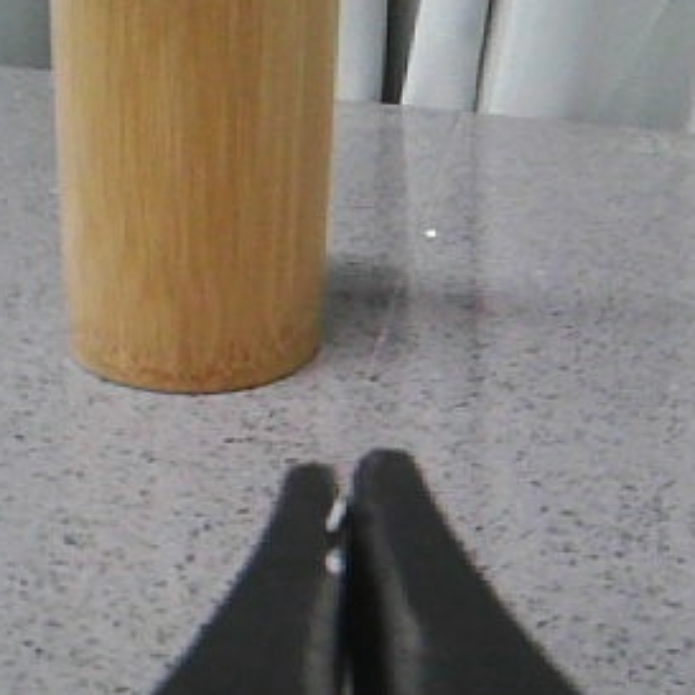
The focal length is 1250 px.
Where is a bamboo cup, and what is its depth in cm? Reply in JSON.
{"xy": [192, 16], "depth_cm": 32.2}
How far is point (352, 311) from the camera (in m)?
0.422
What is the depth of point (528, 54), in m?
0.677
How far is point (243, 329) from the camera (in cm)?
35.7
